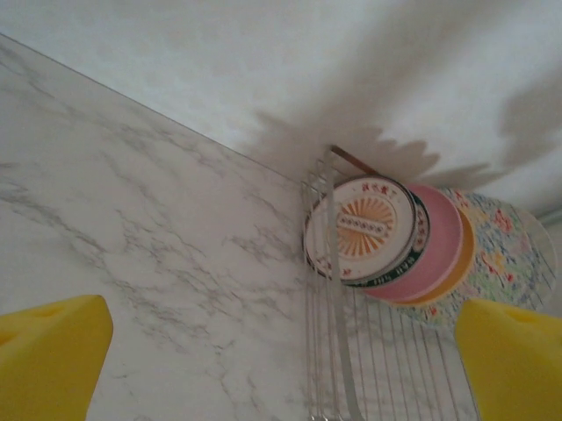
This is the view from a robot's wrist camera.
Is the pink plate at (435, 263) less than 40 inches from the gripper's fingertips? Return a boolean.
true
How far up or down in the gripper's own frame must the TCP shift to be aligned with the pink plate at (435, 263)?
down 8.9 inches
